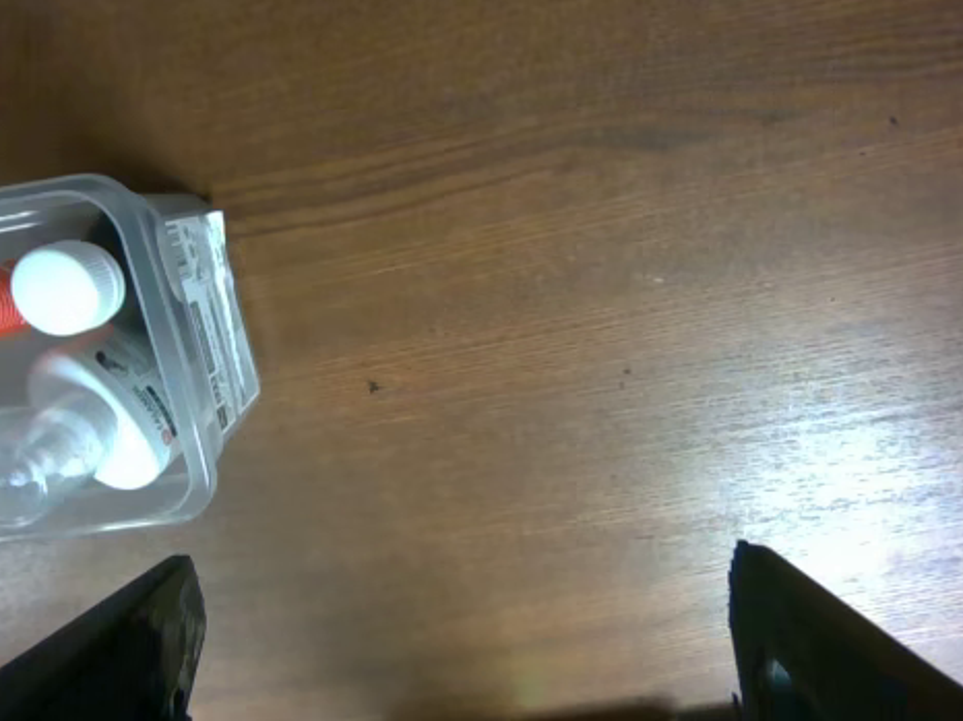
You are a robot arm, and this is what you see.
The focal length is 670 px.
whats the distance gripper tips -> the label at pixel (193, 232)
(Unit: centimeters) Around 23.8 cm to the label at pixel (193, 232).
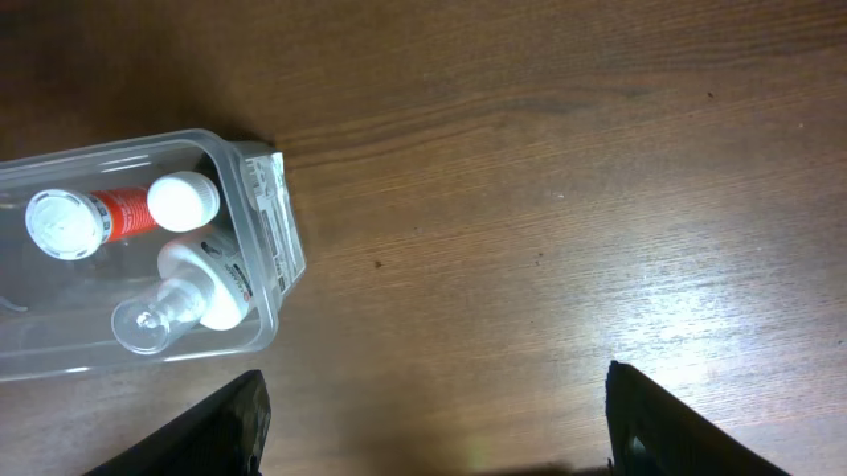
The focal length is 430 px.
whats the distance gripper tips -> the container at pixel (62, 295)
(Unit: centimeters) Around 42.2 cm to the container at pixel (62, 295).
